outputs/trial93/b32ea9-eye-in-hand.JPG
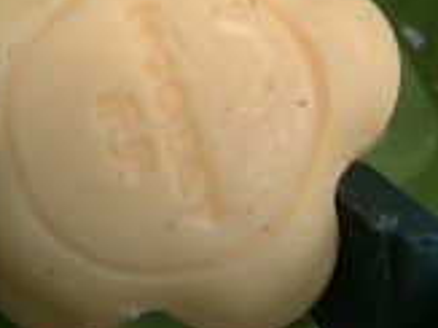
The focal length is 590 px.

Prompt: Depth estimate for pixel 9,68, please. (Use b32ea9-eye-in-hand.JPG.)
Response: 6.4 centimeters

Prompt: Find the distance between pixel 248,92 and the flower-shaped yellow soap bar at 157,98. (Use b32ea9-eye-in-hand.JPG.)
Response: 1.1 centimeters

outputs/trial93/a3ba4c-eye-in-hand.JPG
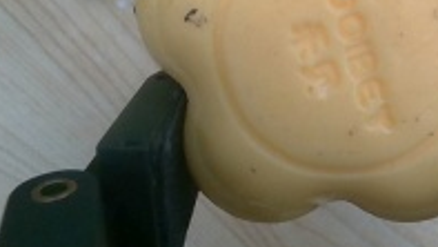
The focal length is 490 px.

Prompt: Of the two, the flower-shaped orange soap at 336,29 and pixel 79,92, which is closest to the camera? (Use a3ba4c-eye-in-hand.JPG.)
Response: the flower-shaped orange soap at 336,29

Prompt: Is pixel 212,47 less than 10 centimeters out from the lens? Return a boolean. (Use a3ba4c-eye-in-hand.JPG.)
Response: true

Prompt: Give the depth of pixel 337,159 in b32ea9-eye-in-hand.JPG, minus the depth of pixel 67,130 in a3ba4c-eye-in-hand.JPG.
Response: -8.8 centimeters

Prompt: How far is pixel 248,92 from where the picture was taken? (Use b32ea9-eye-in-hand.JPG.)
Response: 6.9 centimeters

